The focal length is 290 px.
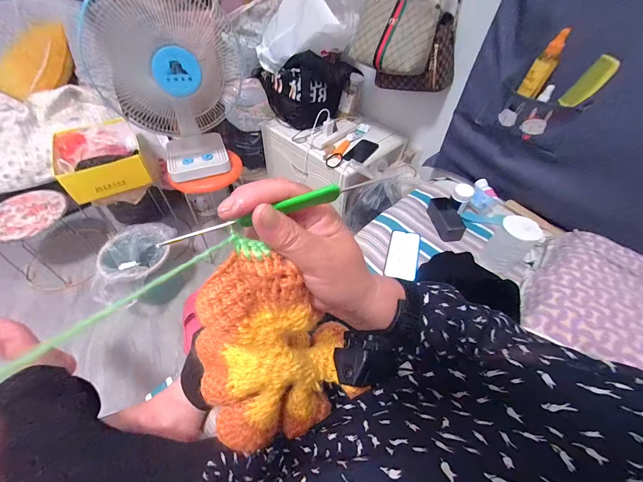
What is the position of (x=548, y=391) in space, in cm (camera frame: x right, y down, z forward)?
(15.7, 10.4, 19.8)

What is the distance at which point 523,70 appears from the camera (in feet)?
2.541

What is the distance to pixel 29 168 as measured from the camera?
1347 mm

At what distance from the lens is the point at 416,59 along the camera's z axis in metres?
0.929

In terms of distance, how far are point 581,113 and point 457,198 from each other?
37.6cm

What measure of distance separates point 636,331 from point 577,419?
0.561m

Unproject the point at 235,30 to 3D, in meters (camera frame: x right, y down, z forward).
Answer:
(-0.380, -0.927, 1.264)

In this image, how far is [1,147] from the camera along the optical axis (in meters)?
1.397

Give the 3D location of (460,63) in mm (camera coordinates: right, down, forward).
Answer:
(503, -642, 1036)

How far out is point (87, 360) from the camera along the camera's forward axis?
1035mm

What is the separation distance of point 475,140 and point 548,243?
369 mm

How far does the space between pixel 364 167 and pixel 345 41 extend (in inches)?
18.08

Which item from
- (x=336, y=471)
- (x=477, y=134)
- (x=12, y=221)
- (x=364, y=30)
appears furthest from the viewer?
(x=12, y=221)

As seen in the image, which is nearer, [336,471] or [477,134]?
[336,471]

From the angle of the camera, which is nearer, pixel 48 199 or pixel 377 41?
pixel 377 41

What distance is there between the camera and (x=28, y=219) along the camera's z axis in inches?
46.28

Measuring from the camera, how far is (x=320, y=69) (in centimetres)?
114.8

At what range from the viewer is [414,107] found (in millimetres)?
1274

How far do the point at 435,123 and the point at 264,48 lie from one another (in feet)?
2.558

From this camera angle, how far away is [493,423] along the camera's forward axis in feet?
0.655

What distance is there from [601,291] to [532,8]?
0.716 metres

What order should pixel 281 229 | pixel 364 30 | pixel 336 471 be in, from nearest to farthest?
pixel 281 229
pixel 336 471
pixel 364 30
